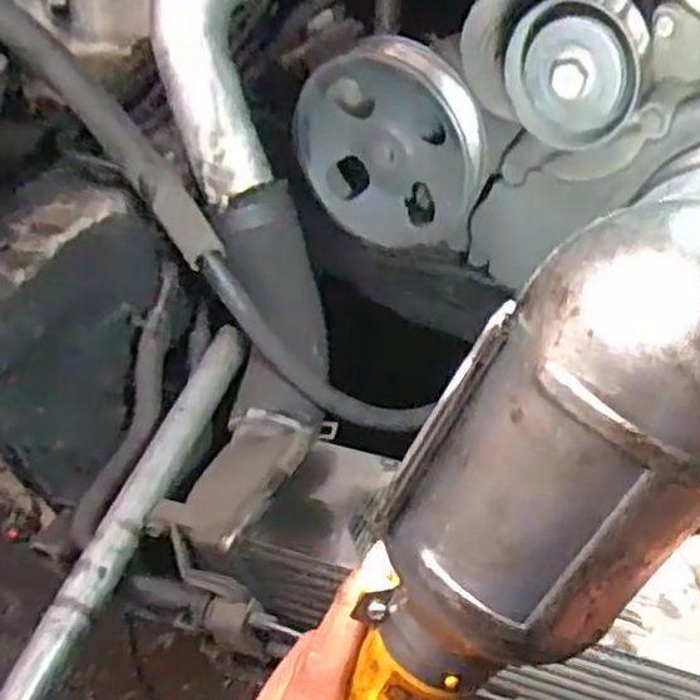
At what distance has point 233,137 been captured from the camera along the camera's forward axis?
2.141 feet

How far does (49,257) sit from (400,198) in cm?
23.3

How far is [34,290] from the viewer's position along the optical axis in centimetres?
59.1

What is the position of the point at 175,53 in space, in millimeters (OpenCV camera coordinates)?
(-112, -194, 655)

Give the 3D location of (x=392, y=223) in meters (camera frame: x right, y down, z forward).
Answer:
(0.035, -0.079, 0.589)

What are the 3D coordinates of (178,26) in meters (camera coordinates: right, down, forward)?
(-0.109, -0.211, 0.656)

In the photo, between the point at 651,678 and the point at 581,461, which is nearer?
the point at 581,461

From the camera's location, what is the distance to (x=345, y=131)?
0.571 m

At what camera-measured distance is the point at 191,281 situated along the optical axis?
680 mm

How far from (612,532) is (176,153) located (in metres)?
0.573

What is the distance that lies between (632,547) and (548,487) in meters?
0.028

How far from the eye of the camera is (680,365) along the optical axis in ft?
0.565

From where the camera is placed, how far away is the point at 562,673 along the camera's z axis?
416mm

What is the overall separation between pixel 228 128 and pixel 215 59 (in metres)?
0.049

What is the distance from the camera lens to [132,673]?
959 mm

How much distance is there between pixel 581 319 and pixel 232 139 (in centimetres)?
50.4

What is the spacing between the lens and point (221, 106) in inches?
25.75

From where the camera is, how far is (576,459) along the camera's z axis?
0.185 metres

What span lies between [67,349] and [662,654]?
463mm
